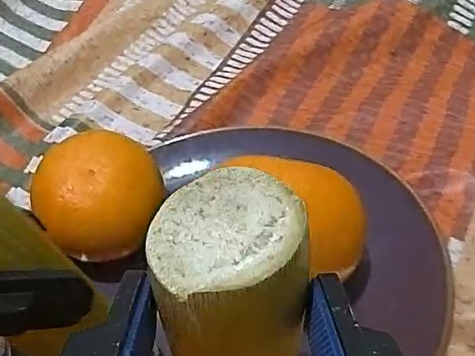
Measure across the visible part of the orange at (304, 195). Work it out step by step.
Actual span ≈ 5.0 cm
Edges: (272, 156), (358, 262)
Span in pixels = √((358 - 272)² + (262 - 156)²) = 136 px
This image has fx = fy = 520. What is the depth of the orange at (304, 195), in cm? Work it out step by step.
Depth = focal length × actual span / span in pixels = 520 × 5.0 / 136 = 19.1 cm
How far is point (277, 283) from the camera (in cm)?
10.0
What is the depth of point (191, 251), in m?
0.103
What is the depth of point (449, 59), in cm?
31.7
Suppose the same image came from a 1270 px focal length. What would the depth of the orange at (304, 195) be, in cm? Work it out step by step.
Depth = focal length × actual span / span in pixels = 1270 × 5.0 / 136 = 46.7 cm
